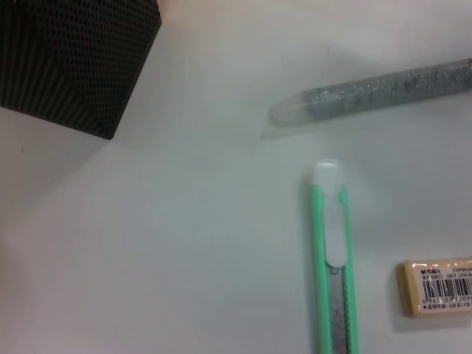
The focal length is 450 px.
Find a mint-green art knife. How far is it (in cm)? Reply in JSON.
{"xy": [330, 208], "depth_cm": 20.4}
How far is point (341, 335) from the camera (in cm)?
18.6
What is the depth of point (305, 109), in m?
0.210
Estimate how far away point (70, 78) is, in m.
0.159
